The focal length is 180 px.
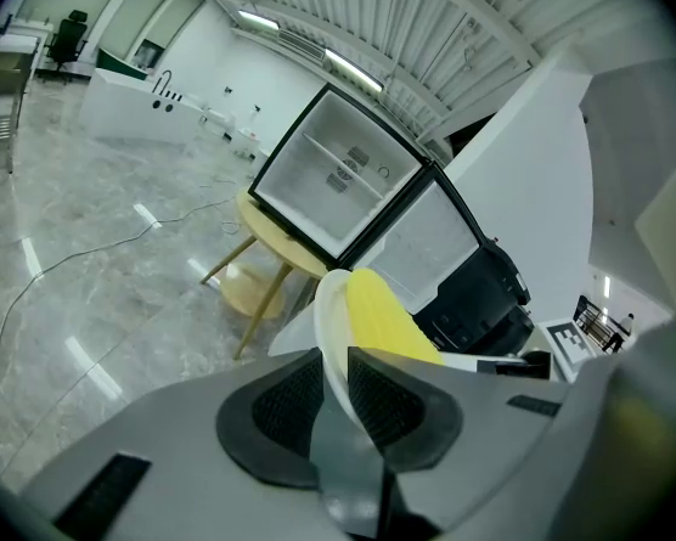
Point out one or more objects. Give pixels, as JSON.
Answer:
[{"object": "corn", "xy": [387, 319]}]

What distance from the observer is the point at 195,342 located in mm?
744

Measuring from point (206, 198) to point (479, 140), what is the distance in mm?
2201

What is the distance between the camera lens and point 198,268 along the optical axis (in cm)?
103.2

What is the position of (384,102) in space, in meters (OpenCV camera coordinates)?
(1.024, -3.531, 2.969)

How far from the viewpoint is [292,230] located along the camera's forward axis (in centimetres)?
62.1

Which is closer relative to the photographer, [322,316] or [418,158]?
[322,316]

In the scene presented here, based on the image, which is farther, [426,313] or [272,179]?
[426,313]

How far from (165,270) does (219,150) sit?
318.7cm

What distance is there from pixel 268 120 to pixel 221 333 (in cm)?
460.8

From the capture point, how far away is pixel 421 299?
2.268ft

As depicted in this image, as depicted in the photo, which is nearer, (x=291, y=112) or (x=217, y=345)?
(x=217, y=345)

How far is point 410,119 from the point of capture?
287.1cm

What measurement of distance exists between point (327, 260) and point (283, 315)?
859 mm

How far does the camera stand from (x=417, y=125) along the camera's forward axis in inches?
112.94

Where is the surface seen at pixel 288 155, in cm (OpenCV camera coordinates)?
(-17.0, -40.2, 55.7)

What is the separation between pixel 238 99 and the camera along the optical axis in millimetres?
3064

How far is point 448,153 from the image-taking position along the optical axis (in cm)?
265.1
